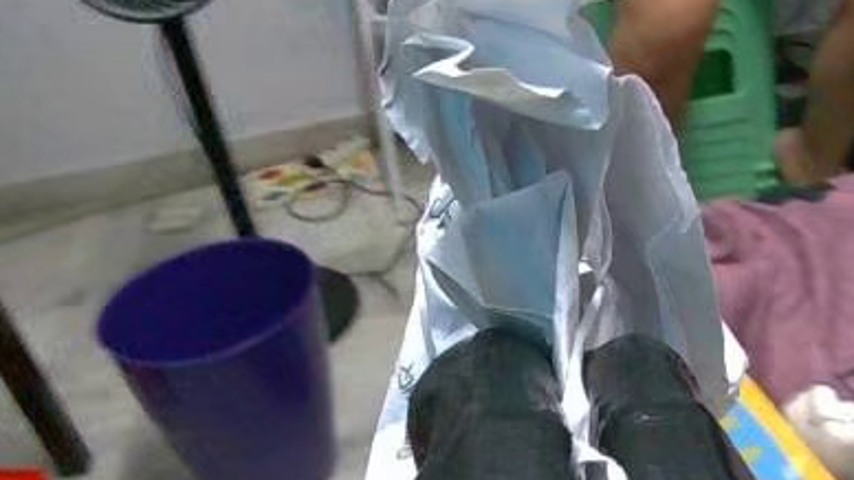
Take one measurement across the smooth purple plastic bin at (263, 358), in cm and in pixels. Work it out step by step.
Actual span: about 21.8 cm
Edges: (162, 426), (323, 319)
Apparent span = sqrt((323 - 162)^2 + (426 - 319)^2) = 193 px
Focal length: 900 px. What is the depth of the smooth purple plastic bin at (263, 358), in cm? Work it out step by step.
Distance = focal length * actual span / apparent span = 900 * 21.8 / 193 = 101.7 cm
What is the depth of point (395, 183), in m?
1.69
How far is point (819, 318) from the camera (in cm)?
64.9
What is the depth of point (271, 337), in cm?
96.1
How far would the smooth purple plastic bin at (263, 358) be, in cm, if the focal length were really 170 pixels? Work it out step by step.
Distance = focal length * actual span / apparent span = 170 * 21.8 / 193 = 19.2 cm
